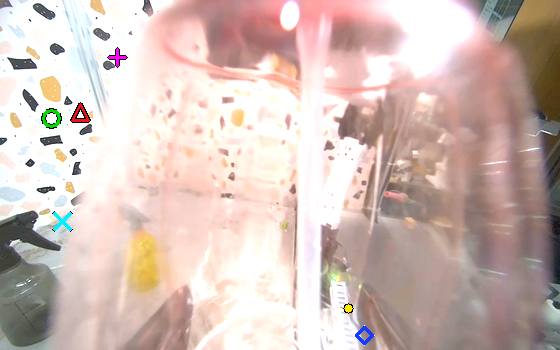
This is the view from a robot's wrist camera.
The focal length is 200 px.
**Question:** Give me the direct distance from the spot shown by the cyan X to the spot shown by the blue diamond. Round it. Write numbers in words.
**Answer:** eighty-five centimetres

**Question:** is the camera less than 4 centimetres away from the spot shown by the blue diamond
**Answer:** no

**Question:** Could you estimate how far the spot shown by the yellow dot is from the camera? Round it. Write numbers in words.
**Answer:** nine centimetres

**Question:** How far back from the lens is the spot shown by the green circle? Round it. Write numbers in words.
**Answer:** fifty-seven centimetres

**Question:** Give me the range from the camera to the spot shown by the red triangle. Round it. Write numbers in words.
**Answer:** sixty-five centimetres

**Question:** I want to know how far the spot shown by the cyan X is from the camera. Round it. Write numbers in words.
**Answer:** fifty-eight centimetres

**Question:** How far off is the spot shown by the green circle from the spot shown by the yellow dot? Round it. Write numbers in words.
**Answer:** eighty-eight centimetres

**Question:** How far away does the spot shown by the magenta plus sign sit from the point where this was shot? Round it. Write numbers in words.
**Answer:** sixty-four centimetres

